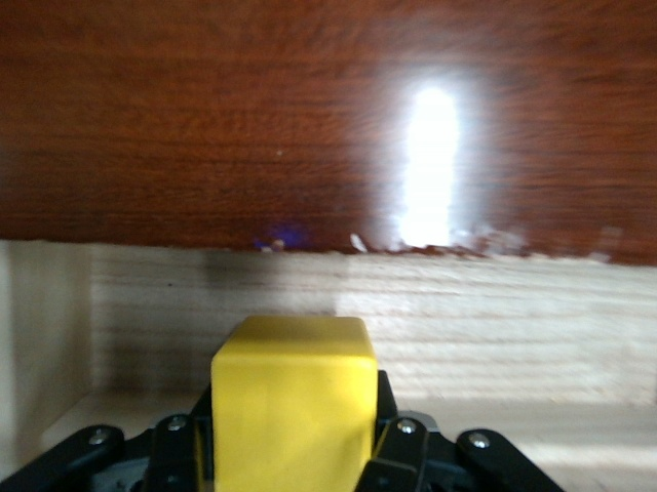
Which of the surface at (258, 272) and the surface at (180, 219) is at the front, depth-wise?
surface at (180, 219)
In terms of distance from the camera, does the surface at (607, 270) exceed the surface at (465, 443)? Write 1 for yes and 0 for no.
1
Camera-to-surface at (582, 76) range in mm? Just the number.
109
